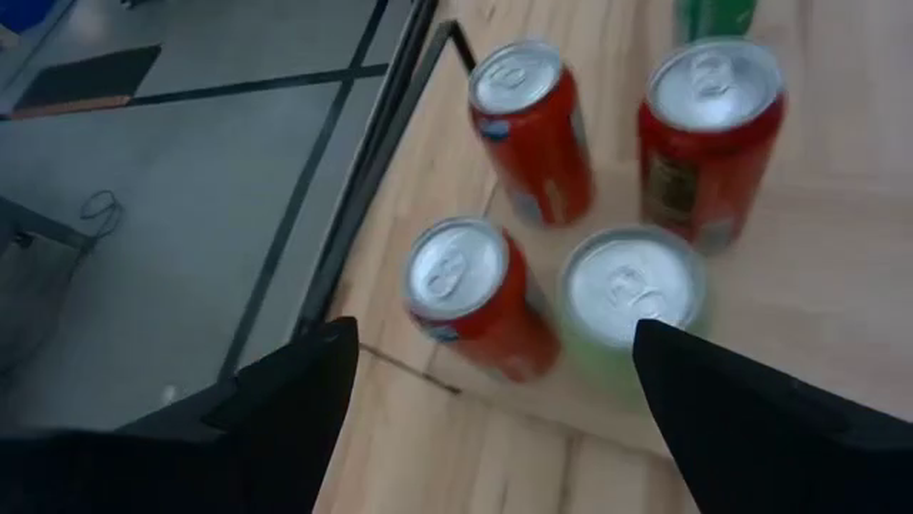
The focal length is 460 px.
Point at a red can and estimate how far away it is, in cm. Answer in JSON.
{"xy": [524, 107], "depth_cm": 24.8}
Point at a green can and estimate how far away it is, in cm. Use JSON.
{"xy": [711, 22], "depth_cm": 38.8}
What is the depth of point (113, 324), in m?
1.83
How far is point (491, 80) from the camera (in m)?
0.27
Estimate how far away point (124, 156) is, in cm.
237.5
